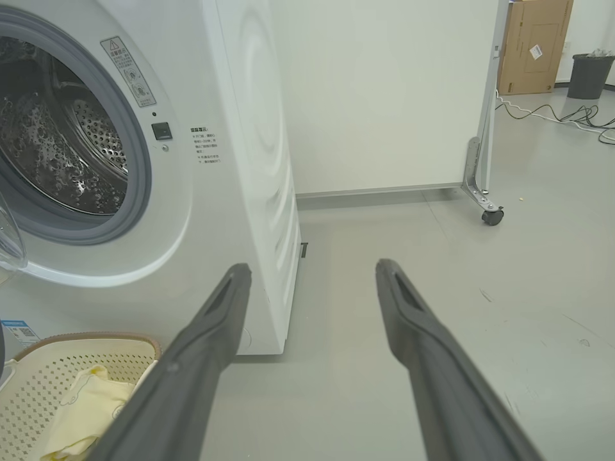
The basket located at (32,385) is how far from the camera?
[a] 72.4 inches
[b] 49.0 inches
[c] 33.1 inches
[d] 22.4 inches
d

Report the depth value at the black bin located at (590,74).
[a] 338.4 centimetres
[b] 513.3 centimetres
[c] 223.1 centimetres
c

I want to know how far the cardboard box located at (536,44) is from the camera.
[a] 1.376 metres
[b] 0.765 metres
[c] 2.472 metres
c

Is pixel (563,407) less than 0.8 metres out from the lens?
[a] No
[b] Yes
b

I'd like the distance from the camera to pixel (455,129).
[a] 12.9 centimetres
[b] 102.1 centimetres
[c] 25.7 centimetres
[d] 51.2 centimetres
b

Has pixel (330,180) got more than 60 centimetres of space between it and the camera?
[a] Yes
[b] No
a

